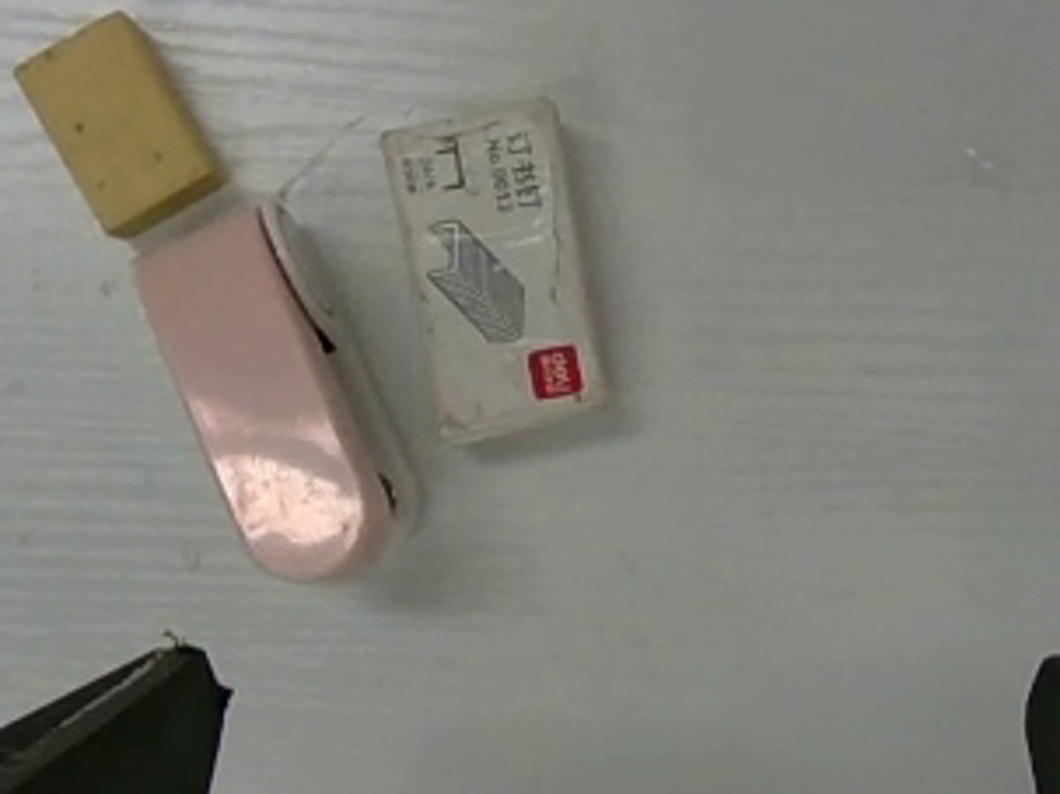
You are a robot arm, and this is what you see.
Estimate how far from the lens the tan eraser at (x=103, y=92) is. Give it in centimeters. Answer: 23.4 centimeters or so.
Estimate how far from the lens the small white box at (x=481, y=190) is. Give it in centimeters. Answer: 23.4 centimeters or so.
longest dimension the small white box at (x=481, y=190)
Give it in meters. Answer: It measures roughly 0.053 meters.
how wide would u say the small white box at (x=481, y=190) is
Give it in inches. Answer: Maybe 1.1 inches.
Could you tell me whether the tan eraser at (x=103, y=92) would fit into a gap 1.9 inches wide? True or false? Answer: true
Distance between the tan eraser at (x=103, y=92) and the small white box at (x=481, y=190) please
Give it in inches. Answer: approx 2.6 inches
